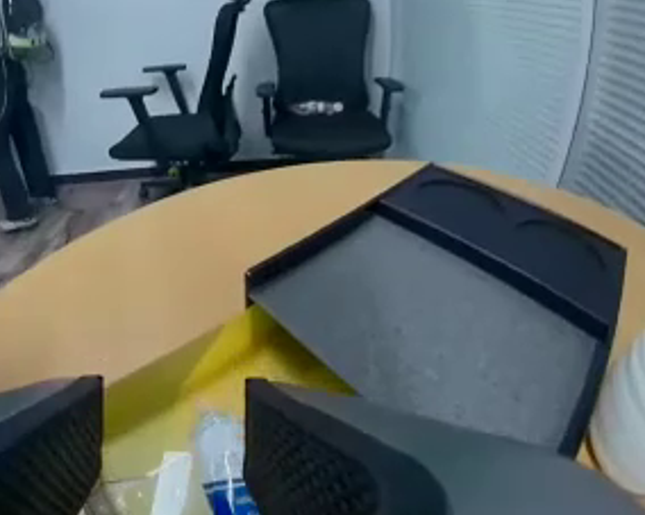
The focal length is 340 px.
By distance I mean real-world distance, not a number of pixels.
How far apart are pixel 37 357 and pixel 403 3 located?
172.4 centimetres

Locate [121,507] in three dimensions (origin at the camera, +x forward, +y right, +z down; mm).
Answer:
(155, -98, 150)

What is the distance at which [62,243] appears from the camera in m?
1.424

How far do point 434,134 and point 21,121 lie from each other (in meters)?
2.051

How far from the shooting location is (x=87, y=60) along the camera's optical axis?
4.568 feet

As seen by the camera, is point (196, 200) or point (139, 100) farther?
point (139, 100)

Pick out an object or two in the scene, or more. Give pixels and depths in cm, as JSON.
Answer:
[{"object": "yellow tray", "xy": [185, 398], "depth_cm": 21.4}, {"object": "bottle", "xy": [228, 509], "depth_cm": 15.0}]

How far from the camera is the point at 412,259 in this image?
273 millimetres

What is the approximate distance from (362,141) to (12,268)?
177.2cm

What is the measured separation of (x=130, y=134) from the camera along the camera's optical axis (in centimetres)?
146.3

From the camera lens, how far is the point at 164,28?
1.410m

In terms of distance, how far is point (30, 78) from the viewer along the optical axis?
4.398 ft

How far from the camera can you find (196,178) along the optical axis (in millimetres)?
1688

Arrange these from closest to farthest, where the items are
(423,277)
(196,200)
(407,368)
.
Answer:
(407,368) → (423,277) → (196,200)

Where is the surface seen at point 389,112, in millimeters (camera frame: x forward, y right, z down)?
(1586, 335, -643)

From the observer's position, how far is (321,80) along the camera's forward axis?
164.7cm

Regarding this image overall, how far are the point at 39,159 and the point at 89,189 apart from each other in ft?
1.345

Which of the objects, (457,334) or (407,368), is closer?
(407,368)
